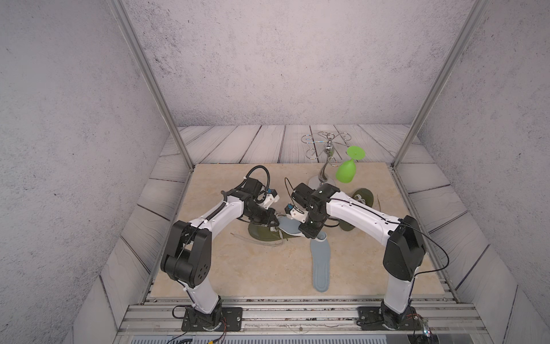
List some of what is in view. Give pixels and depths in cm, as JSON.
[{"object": "aluminium rail base", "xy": [324, 316], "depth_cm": 75.7}, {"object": "silver metal glass stand", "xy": [330, 141], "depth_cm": 90.1}, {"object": "hanging green plastic wine glass", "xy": [345, 171], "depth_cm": 96.8}]
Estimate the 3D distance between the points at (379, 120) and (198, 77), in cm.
85.4
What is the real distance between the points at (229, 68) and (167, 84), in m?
0.283
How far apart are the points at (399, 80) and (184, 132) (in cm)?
103.3
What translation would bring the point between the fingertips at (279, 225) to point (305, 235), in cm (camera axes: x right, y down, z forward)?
10.1, 2.8, -5.4
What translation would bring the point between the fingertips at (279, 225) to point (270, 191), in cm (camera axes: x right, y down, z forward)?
-3.5, -13.8, -2.1
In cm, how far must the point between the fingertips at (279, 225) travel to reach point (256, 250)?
15.5
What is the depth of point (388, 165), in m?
1.262
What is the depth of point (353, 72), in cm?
89.6
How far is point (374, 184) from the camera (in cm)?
115.2
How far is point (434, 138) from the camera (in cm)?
96.3
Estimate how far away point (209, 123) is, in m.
1.077
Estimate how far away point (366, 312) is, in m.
0.753
